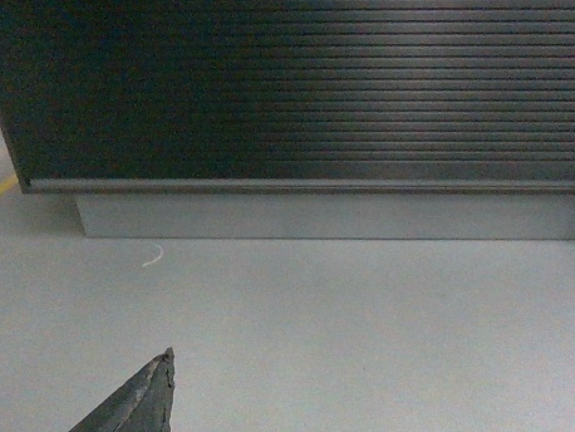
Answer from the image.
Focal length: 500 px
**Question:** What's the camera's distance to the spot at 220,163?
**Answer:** roughly 119.0 centimetres

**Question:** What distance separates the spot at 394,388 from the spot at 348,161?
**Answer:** roughly 52.4 centimetres

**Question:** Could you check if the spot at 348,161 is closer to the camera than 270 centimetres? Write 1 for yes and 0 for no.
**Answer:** 1

